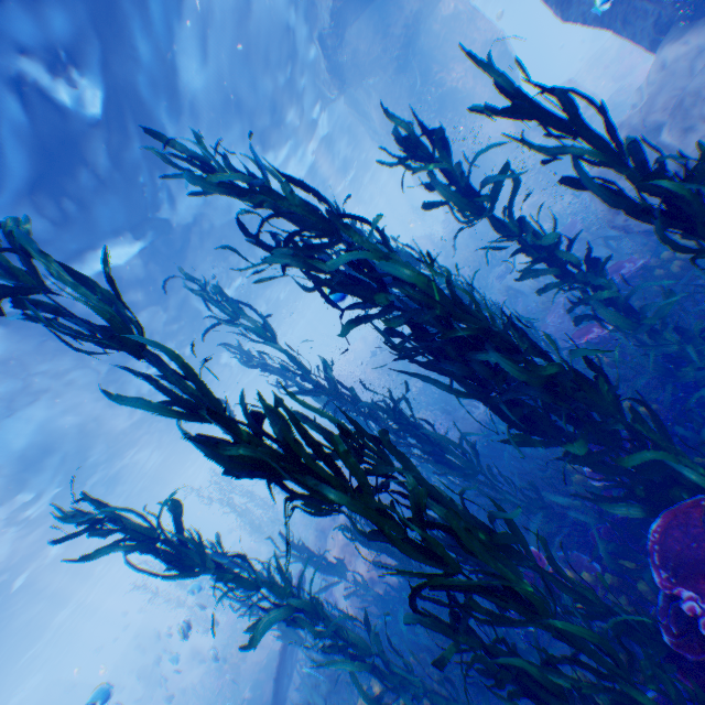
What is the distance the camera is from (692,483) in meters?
3.64

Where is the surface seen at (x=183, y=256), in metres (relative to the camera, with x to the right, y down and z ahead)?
(-7.02, -4.00, 14.63)

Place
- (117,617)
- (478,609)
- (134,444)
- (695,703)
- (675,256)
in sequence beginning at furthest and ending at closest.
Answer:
(117,617) → (134,444) → (675,256) → (695,703) → (478,609)

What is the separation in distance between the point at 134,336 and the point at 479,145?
69.3ft

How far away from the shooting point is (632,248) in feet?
32.4

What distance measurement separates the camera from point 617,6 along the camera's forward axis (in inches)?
284

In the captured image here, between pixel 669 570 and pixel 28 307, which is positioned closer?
pixel 28 307

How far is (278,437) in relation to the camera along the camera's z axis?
275 centimetres

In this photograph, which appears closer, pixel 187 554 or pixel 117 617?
pixel 187 554

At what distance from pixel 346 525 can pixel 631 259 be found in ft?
25.5

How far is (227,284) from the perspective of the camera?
67.9ft

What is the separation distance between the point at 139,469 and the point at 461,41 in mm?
34060

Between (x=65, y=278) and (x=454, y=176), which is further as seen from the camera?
(x=454, y=176)

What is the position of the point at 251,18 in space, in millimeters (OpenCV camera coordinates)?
(-2951, -9788, 10320)

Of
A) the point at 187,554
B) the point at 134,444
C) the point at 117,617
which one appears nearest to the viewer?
the point at 187,554

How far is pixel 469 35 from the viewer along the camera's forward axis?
58.6ft

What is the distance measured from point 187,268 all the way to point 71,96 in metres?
8.55

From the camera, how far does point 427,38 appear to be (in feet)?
56.1

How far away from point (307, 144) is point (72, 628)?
55.7 m

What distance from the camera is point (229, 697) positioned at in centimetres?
1666

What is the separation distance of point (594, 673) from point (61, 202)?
12157 millimetres

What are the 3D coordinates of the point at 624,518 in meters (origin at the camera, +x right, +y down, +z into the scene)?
(3.88, 2.37, 5.03)

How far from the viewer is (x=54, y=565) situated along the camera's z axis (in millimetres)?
22766
